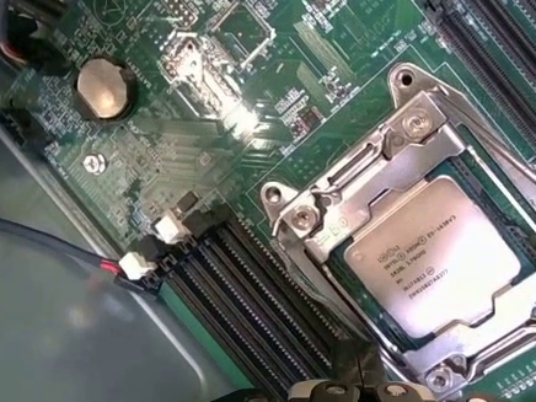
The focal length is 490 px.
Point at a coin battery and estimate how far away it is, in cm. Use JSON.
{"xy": [106, 86], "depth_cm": 16.6}
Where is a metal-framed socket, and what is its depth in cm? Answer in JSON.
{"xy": [293, 216], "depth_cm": 15.9}
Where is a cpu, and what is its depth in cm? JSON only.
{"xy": [437, 255], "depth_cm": 15.0}
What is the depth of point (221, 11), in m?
0.16
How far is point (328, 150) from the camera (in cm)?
15.8
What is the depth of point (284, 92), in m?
0.16
